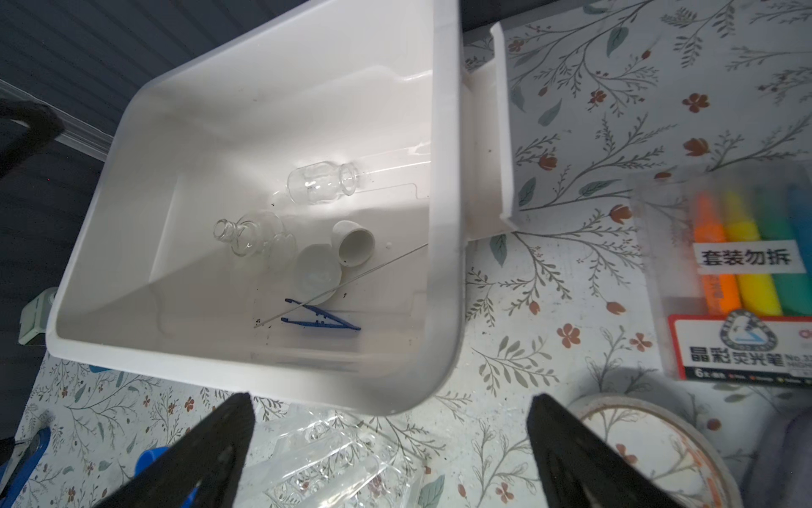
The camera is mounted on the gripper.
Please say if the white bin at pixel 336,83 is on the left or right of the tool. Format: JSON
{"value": "left"}

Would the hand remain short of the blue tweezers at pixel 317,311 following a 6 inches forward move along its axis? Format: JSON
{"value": true}

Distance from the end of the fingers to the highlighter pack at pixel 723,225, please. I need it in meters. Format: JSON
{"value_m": 0.263}

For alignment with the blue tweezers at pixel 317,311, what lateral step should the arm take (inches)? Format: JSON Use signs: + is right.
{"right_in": -3.2}

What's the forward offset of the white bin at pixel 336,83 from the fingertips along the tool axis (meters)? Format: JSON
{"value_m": 0.225}

